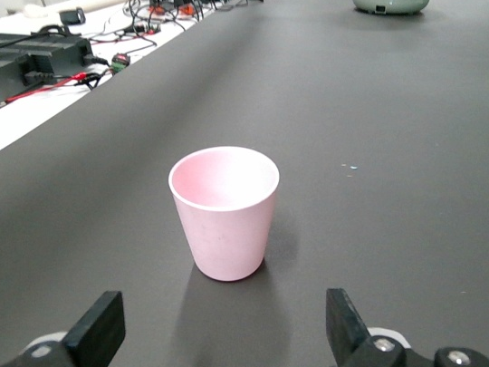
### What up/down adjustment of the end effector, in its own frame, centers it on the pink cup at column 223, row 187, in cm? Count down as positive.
-4.7

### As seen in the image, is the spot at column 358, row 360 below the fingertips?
yes

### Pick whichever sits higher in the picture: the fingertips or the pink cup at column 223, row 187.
the pink cup at column 223, row 187

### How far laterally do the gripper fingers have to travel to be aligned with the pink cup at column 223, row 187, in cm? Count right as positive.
-1.1

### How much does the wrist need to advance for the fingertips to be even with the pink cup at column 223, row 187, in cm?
11.9

